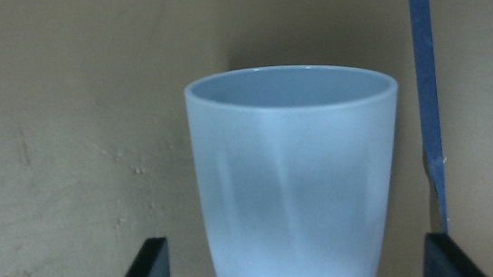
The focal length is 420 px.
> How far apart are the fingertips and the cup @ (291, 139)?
2.1in
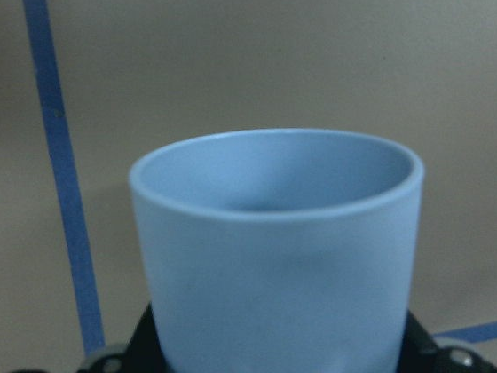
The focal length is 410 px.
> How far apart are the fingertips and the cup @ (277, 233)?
2.7in
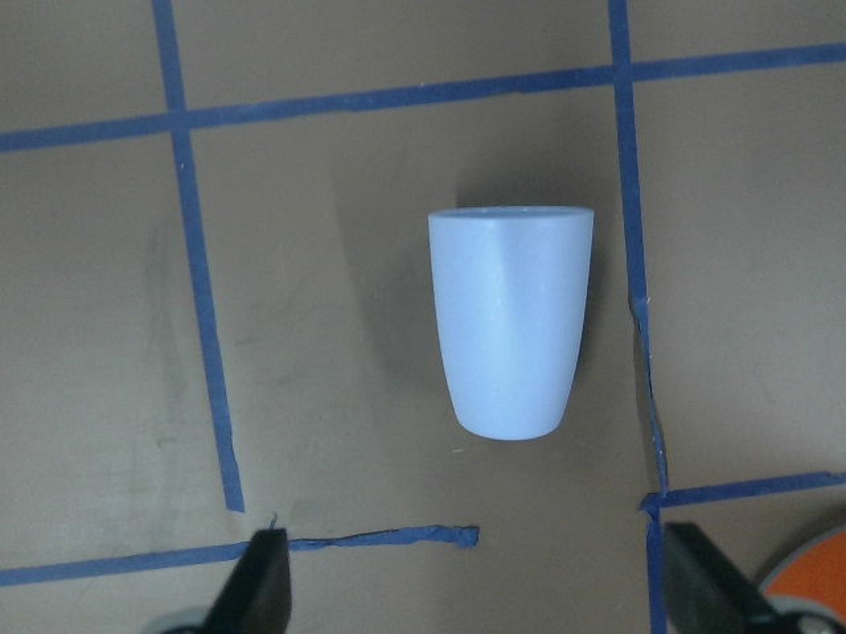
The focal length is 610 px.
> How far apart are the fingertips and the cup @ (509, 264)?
5.4in
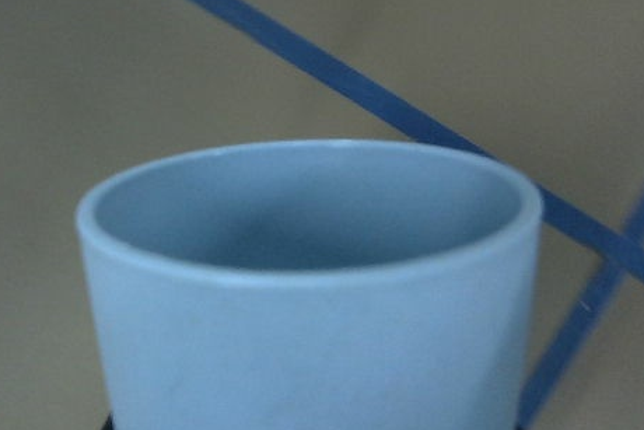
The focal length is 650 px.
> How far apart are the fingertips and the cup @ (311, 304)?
2.4in
